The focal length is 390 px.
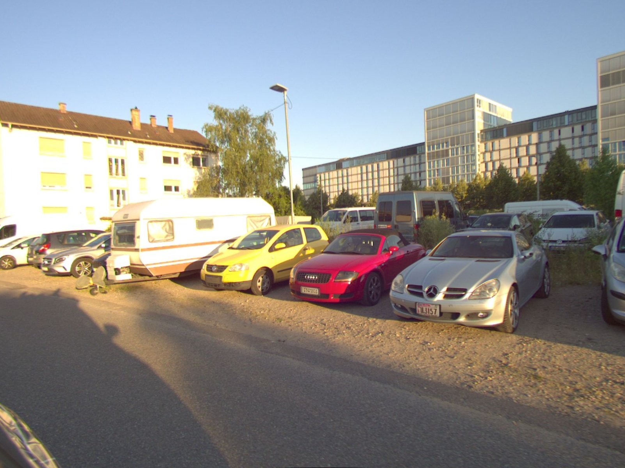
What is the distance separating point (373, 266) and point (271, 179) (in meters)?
29.9

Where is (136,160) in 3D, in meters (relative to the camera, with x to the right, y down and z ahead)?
(-16.63, -6.78, 37.40)

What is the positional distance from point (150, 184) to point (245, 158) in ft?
40.6

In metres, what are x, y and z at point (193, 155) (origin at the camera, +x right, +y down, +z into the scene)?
(-12.40, -8.08, 41.29)

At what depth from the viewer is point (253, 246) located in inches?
364

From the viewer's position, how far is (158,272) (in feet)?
34.2

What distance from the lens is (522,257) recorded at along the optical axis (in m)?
5.85

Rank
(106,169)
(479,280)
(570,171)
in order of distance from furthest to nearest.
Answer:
(570,171) > (106,169) > (479,280)

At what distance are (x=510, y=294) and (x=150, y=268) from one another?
28.2ft

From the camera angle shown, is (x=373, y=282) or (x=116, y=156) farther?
(x=116, y=156)

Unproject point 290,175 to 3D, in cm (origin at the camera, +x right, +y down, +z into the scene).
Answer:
(-77, -204, 1395)

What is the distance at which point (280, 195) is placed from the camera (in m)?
34.5

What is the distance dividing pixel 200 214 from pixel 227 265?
3.23 m

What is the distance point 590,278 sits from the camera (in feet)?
28.2

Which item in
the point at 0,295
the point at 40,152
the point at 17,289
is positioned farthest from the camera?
the point at 40,152

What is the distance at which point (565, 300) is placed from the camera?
21.6 ft

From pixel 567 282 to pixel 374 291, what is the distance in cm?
444

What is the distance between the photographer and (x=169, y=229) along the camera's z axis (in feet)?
35.0

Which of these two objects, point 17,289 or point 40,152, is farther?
point 40,152

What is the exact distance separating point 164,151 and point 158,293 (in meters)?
32.5

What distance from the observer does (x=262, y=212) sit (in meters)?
12.9

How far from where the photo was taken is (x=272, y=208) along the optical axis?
520 inches

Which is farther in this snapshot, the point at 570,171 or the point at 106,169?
the point at 570,171
